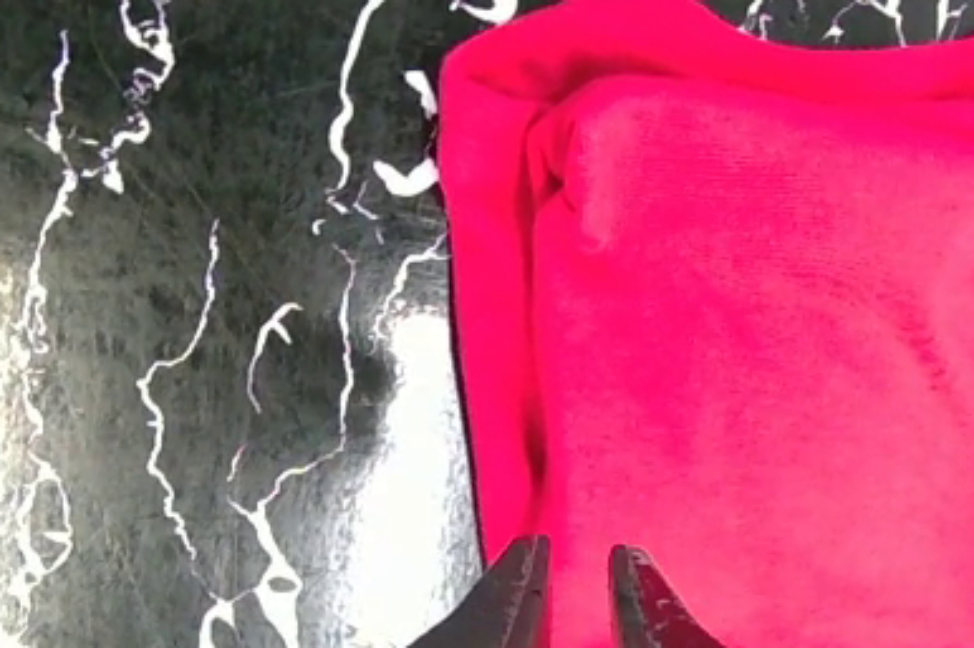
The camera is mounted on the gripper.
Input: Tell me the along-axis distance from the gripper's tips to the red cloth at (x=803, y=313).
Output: about 110 mm
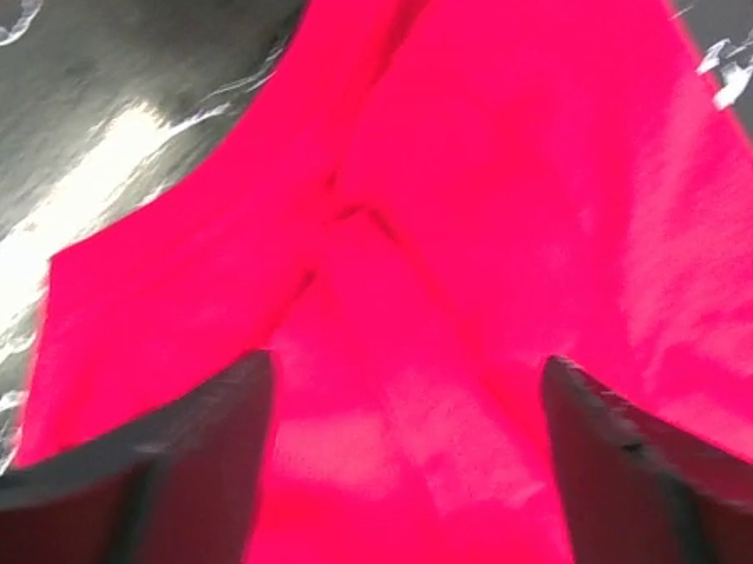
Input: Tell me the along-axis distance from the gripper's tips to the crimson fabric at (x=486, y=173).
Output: about 90 mm
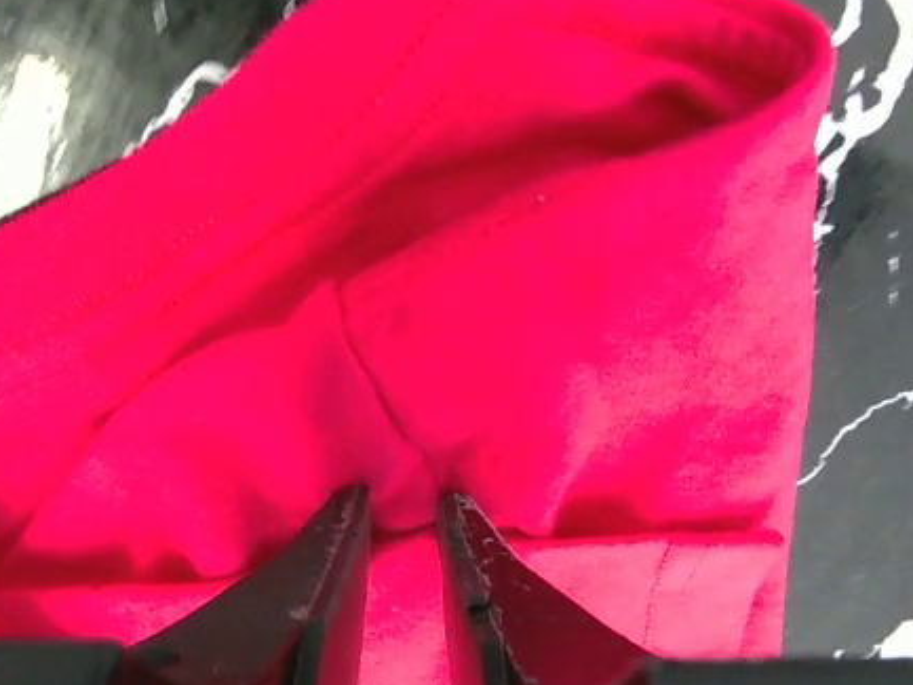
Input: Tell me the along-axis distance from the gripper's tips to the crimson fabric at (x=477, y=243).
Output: about 16 mm
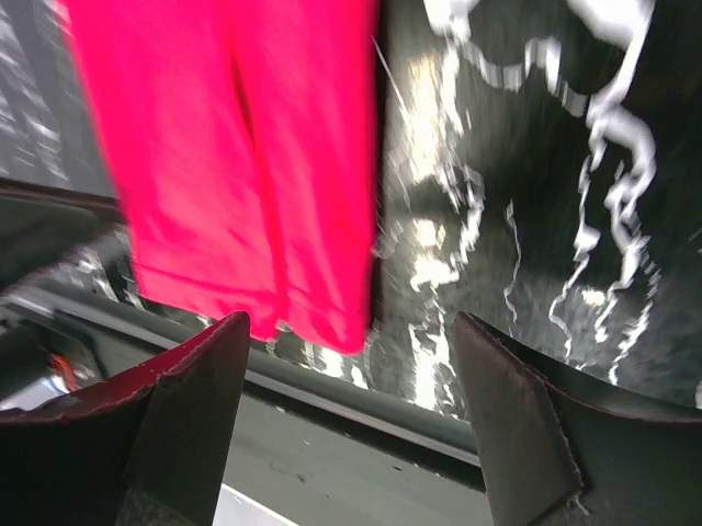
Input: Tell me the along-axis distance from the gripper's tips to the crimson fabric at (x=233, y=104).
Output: about 92 mm
